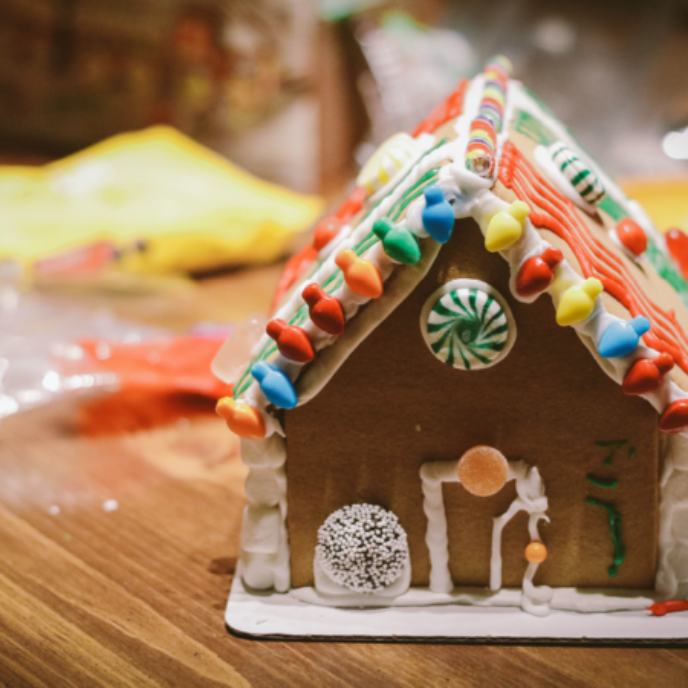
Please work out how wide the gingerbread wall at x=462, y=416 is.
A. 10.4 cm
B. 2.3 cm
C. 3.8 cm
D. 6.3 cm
A

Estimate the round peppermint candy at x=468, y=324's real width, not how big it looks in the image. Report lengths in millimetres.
24 mm.

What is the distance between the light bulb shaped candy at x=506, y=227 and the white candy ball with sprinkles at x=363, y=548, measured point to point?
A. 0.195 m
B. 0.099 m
B

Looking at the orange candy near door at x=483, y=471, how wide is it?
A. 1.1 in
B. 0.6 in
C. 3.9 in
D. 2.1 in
B

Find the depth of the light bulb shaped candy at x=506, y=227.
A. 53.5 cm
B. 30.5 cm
B

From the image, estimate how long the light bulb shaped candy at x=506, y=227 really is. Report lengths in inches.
0.6 in.

